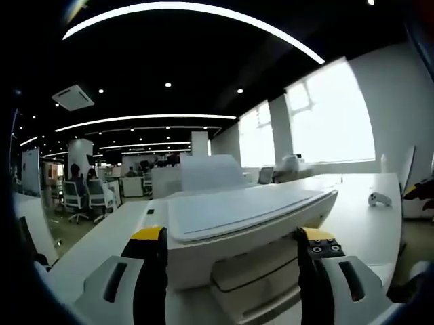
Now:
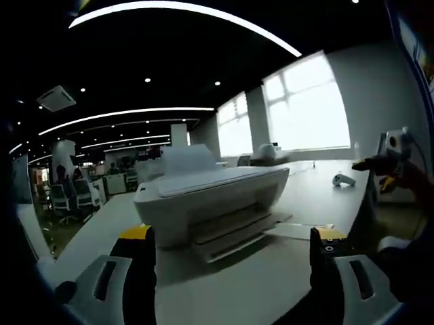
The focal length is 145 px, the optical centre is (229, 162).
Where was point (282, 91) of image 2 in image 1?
[306, 100]
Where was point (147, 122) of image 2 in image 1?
[167, 127]
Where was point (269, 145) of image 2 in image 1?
[293, 156]
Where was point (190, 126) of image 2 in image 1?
[212, 134]
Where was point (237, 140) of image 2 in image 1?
[259, 150]
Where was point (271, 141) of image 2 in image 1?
[295, 152]
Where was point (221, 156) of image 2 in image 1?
[242, 166]
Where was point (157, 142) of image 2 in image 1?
[177, 148]
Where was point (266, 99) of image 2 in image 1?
[289, 108]
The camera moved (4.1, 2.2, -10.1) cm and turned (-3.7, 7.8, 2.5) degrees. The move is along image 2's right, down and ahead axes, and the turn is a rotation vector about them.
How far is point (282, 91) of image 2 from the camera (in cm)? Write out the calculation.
Same point in image 1: (306, 100)
Lens distortion: too large to triangulate
Estimated depth ≈ 274.1 cm
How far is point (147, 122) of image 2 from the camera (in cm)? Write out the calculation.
Same point in image 1: (167, 127)
Lens distortion: too large to triangulate
Estimated depth ≈ 474.3 cm
